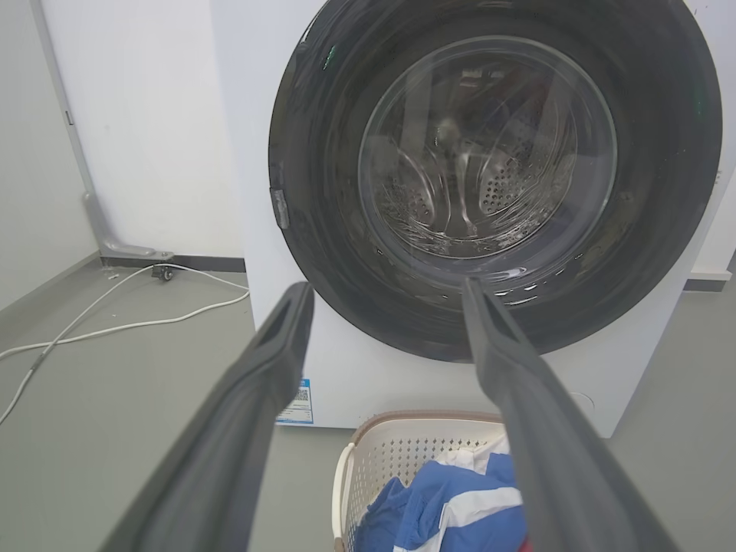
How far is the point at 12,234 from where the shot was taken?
93.0cm

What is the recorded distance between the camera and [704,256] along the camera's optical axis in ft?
3.499

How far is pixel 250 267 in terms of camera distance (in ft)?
1.735

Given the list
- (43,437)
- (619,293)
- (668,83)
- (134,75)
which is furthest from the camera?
(134,75)

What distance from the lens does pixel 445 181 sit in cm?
48.2

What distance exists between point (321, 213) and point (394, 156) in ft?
0.380

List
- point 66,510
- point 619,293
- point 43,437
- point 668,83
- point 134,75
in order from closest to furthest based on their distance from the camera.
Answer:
1. point 668,83
2. point 619,293
3. point 66,510
4. point 43,437
5. point 134,75

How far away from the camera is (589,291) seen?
1.483 ft

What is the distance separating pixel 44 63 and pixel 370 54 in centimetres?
103.6

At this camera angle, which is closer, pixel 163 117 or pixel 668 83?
pixel 668 83

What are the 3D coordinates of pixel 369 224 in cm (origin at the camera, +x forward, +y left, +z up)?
(48.4, -0.2, 6.6)

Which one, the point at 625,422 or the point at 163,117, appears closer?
the point at 625,422

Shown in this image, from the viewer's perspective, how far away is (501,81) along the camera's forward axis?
394 mm

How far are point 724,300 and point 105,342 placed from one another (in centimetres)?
174.0

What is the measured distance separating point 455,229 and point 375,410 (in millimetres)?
335

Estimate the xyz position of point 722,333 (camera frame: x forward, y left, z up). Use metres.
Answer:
(0.914, -0.963, -0.159)

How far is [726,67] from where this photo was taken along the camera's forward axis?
13.45 inches

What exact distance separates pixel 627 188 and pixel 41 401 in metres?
1.084

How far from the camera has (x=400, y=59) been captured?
382 millimetres

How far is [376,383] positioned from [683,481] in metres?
0.556

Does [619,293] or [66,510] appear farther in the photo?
[66,510]

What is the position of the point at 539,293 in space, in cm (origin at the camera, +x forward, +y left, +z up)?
(47.8, -22.5, -2.3)

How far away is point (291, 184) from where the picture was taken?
42.6 cm
